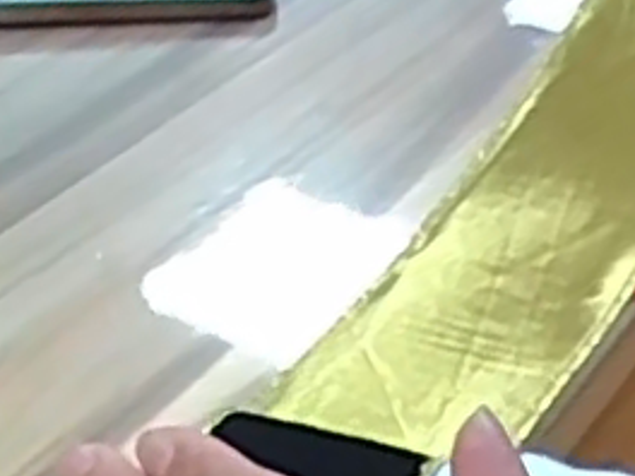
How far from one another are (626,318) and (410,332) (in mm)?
58

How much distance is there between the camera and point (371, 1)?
542 millimetres

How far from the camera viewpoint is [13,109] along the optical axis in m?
0.474

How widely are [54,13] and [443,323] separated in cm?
23.7

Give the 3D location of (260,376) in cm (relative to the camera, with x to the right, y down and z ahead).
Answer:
(-1.5, 3.5, 35.0)

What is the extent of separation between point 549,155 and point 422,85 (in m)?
0.079

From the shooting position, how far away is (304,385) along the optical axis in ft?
1.137

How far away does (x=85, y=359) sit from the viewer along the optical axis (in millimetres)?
356

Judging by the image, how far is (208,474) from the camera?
0.262 meters

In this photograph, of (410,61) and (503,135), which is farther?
(410,61)

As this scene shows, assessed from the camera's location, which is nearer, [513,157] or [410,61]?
[513,157]

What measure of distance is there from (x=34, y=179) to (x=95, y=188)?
0.074 feet

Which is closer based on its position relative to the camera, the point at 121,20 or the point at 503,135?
the point at 503,135

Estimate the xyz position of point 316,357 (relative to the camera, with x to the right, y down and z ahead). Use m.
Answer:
(-0.001, 0.031, 0.353)

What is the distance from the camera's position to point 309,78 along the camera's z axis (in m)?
0.486

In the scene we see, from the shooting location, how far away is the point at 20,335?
14.35 inches

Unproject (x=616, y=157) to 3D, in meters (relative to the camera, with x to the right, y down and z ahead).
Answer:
(0.088, -0.024, 0.416)

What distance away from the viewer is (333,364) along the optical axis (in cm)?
35.2

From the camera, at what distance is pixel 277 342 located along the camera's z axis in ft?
1.187

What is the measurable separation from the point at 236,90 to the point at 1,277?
0.128 m

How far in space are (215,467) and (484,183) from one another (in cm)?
17.1
